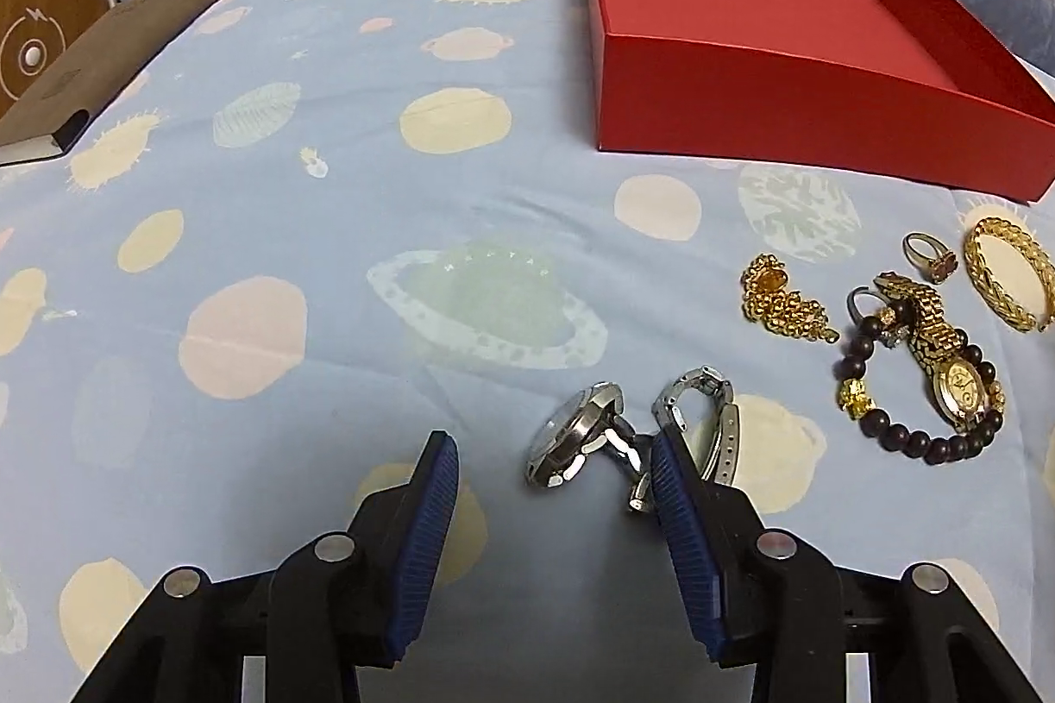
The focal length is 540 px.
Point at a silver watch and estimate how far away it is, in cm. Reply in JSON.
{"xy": [588, 424], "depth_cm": 12.7}
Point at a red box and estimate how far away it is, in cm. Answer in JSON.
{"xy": [751, 34], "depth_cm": 25.3}
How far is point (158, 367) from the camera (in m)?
0.14
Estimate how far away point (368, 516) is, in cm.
8.7
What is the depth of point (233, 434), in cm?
12.9
